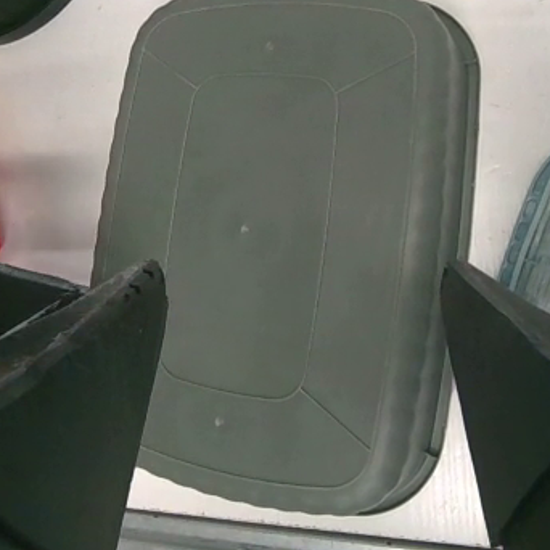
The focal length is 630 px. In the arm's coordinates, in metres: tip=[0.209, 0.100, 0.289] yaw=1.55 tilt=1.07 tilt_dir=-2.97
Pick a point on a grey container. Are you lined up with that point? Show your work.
Grey container: pixel (291, 171)
Where the gripper would land if it went straight down: (428, 286)
Offset right in the picture ≈ -0.080 m
Offset up in the picture ≈ 0.069 m
Picture right, in the arm's axes = (cos(yaw), sin(yaw)) = (cos(1.55), sin(1.55)) = (0.021, 1.000)
Picture up, in the arm's axes = (-sin(yaw), cos(yaw)) = (-1.000, 0.021)
Move = offset right · picture right + offset up · picture up = -0.080 · (0.021, 1.000) + 0.069 · (-1.000, 0.021) = (-0.071, -0.079) m
Goal = tip + move = (0.209, 0.100) + (-0.071, -0.079) = (0.138, 0.021) m
Distance to move = √((-0.071)² + (-0.079)²) = 0.106 m
Lined up (within 0.02 m)? 0.106 ≥ 0.02, so no
